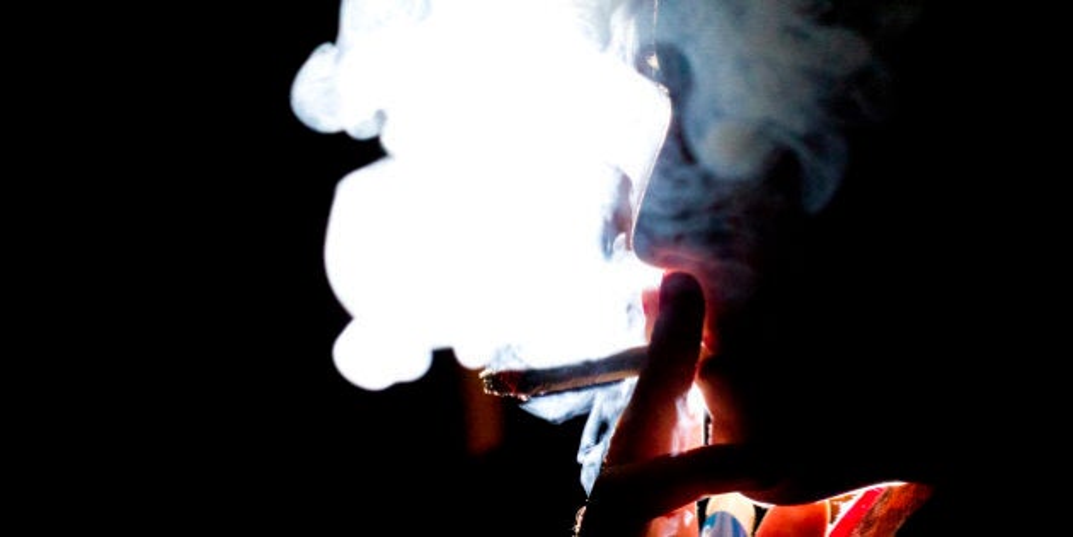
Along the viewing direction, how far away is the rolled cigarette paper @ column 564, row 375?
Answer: 23.0 cm
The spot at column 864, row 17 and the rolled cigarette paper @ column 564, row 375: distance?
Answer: 14.2 cm
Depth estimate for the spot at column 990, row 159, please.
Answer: 19.5 cm
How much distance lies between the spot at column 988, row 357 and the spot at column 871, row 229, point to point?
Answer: 4.8 cm
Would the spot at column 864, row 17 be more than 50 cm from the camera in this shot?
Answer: nope
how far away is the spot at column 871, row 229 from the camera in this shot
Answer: 20.6 cm
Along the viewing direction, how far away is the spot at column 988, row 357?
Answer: 20.0 cm
